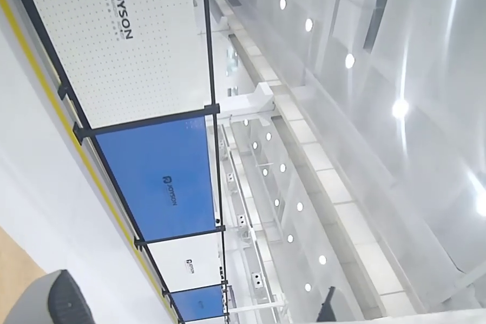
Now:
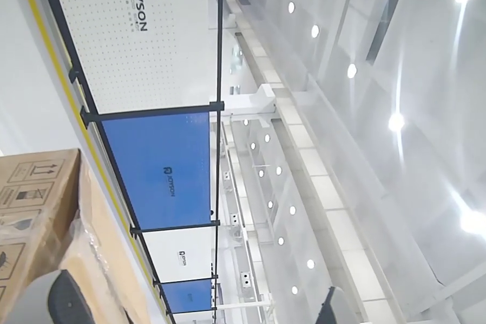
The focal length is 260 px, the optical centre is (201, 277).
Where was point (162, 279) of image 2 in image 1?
[171, 289]
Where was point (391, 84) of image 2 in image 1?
[391, 70]
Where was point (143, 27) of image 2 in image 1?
[128, 35]
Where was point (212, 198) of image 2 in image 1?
[215, 202]
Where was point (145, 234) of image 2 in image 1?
[150, 245]
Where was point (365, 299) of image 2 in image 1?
[382, 292]
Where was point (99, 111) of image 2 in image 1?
[92, 126]
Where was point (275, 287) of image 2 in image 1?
[287, 286]
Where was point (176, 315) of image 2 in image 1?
[189, 323]
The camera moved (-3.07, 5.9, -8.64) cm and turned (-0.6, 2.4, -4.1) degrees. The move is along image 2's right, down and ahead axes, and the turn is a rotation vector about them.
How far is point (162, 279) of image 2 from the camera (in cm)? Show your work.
Same point in image 1: (171, 289)
Lens distortion: small
With the camera's turn undone = (171, 289) rotated by (0.6, -2.4, 4.1) degrees = (159, 284)
Shift in y = 284 - 279 = 5 px, too small to triangulate
Estimated depth ≈ 432.1 cm
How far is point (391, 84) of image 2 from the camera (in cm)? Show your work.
Same point in image 1: (391, 70)
Lens distortion: too large to triangulate
Estimated depth ≈ 424.3 cm
